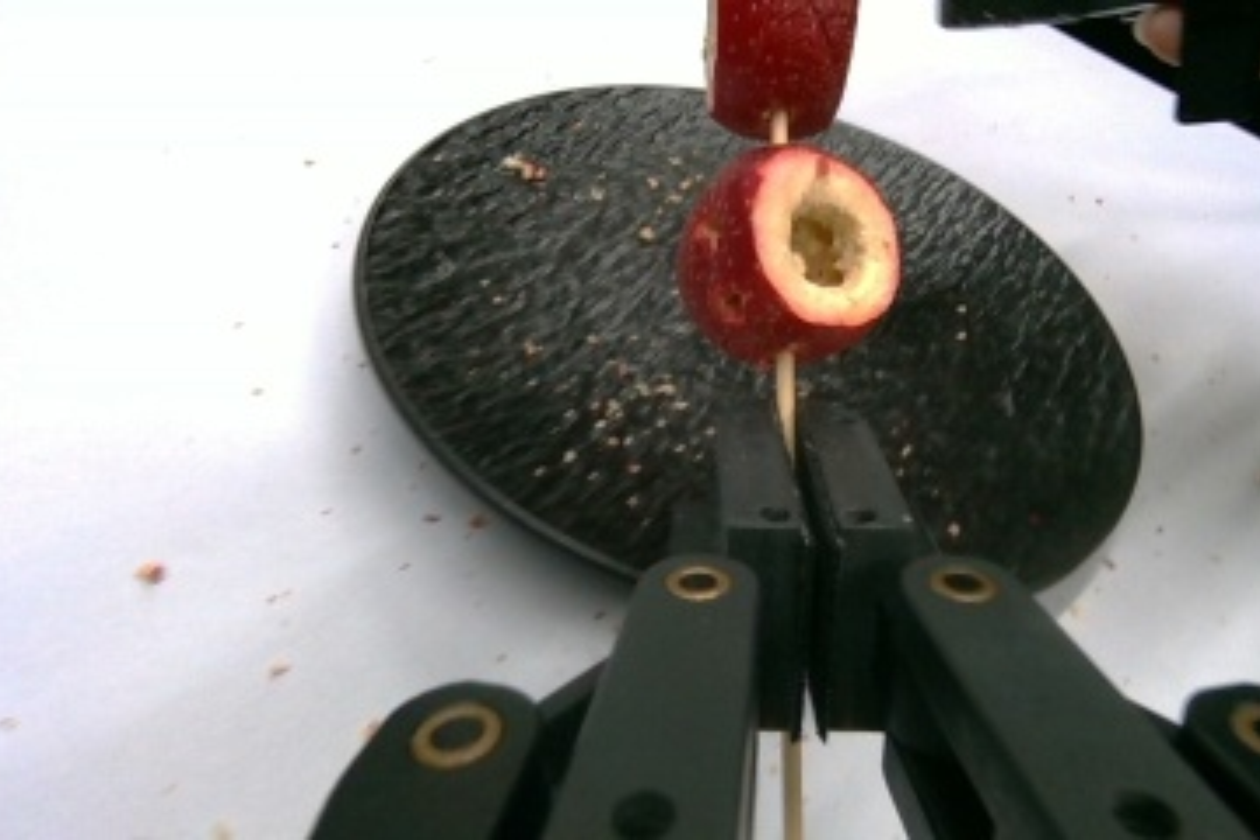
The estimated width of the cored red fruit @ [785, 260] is 27 mm.
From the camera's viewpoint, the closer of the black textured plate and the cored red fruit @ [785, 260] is the cored red fruit.
